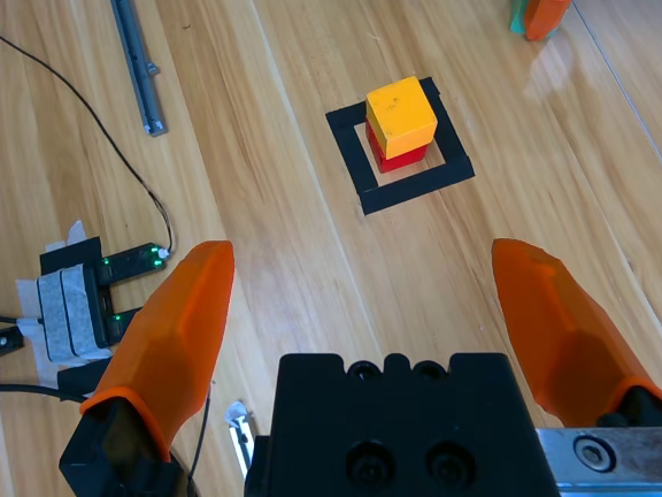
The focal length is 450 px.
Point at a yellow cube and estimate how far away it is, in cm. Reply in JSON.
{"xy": [401, 115], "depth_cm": 32.2}
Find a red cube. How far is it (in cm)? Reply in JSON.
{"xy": [397, 155], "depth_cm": 35.5}
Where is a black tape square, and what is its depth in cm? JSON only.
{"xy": [353, 155], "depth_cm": 40.2}
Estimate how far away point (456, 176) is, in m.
0.392
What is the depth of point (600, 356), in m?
0.096
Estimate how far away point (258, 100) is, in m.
0.418
